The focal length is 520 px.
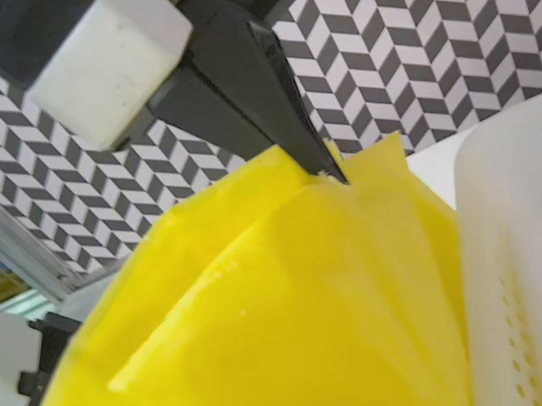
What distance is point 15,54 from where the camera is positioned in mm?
116

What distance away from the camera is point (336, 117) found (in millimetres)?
566

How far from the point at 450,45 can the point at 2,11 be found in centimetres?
47.8

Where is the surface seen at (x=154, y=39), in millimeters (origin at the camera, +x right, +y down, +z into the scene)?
(-28, -37, 123)

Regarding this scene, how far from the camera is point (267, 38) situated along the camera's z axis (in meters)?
0.20

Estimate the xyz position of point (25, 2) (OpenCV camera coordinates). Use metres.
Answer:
(-0.053, -0.041, 0.111)

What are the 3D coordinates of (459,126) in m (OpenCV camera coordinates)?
(0.211, -0.080, 0.574)

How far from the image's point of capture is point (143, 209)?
65.2 centimetres

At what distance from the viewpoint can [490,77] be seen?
1.750ft

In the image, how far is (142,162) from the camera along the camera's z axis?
60.6 cm

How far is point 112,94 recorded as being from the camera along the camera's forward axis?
12.6 centimetres

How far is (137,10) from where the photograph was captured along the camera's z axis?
12.3 centimetres

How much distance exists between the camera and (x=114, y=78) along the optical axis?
0.406 feet
